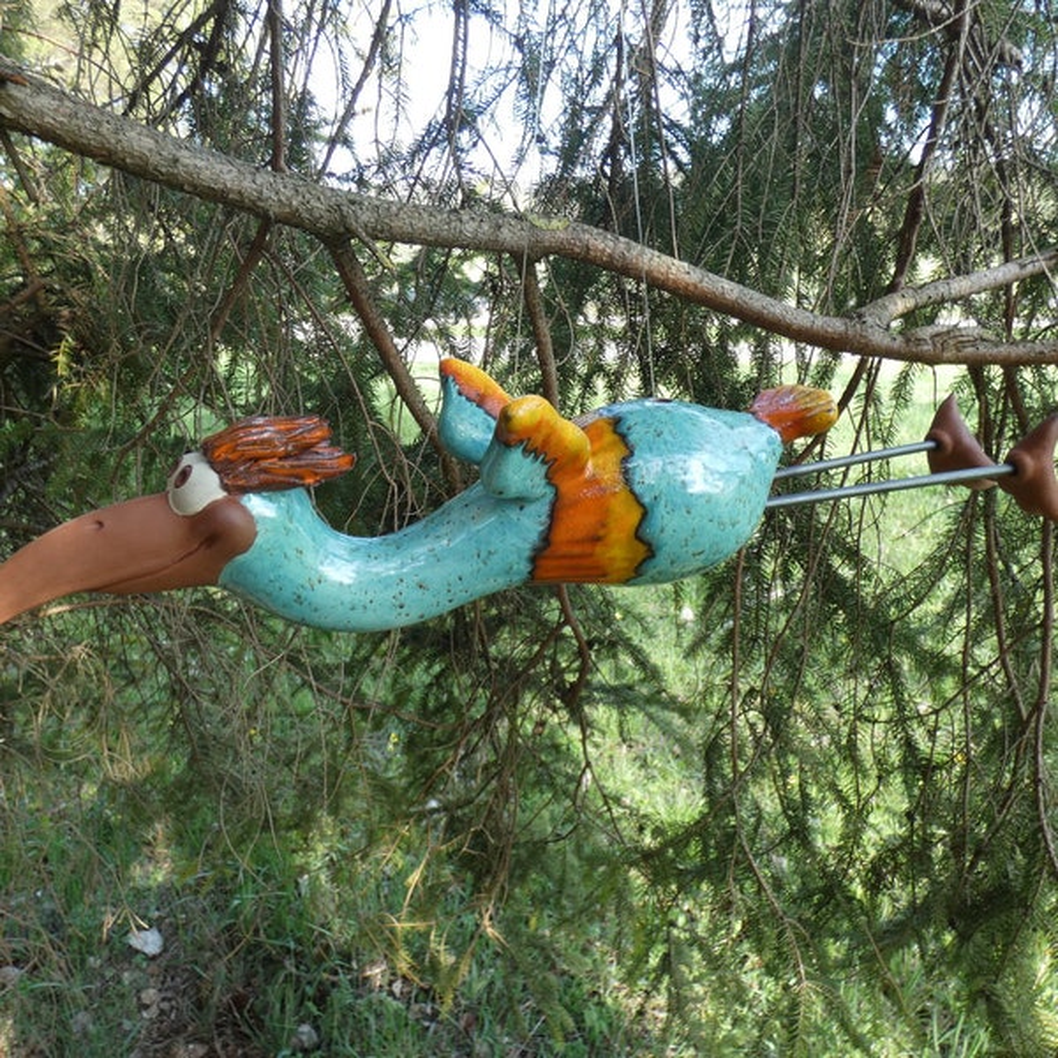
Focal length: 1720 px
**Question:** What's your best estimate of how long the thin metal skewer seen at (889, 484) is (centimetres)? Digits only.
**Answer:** 13.0

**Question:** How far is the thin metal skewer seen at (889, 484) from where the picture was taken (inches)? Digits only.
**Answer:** 34.1

